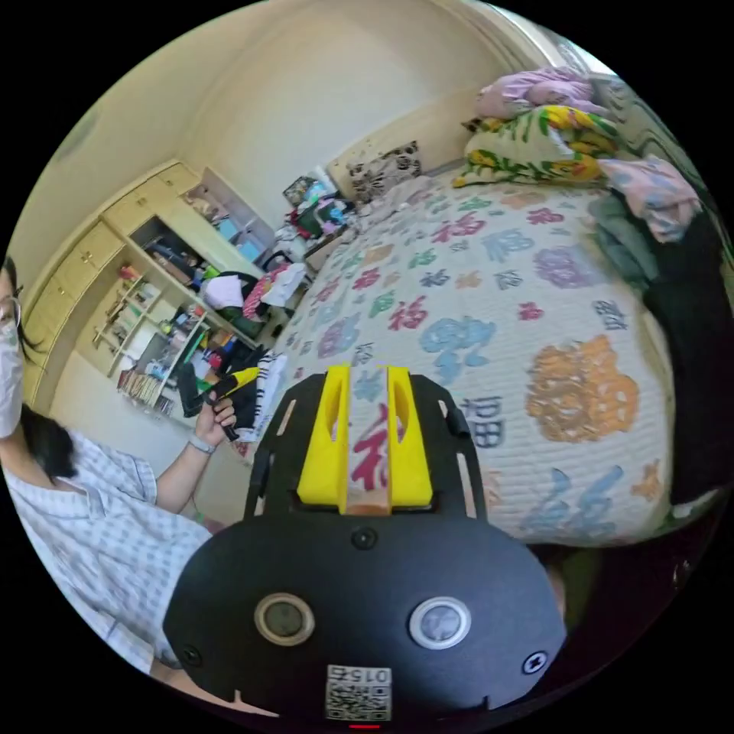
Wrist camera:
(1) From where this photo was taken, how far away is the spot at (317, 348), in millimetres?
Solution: 721
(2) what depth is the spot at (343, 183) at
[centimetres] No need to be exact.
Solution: 158
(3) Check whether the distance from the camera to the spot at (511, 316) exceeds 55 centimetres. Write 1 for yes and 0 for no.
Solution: 0
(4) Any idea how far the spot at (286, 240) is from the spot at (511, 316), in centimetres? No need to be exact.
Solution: 228
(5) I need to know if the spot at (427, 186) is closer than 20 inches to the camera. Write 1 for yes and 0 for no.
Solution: 0
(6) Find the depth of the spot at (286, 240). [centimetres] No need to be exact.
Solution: 189
